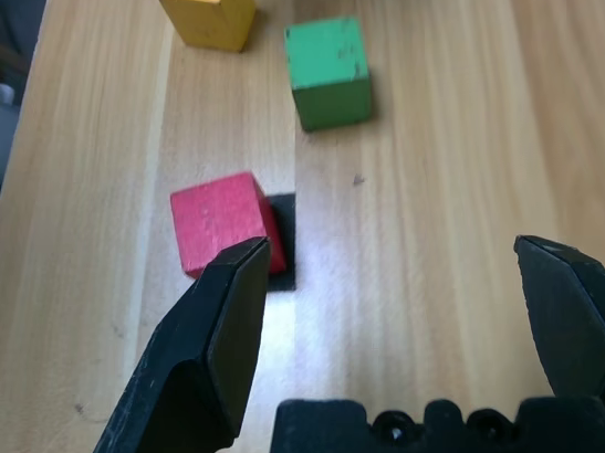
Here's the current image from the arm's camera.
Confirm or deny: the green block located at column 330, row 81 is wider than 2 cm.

yes

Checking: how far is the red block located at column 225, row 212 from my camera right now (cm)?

19 cm

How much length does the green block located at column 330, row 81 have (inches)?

2 in

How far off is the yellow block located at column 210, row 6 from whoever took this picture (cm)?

24 cm

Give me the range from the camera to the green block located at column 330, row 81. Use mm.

218 mm

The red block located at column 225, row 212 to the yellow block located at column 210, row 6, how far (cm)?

13 cm

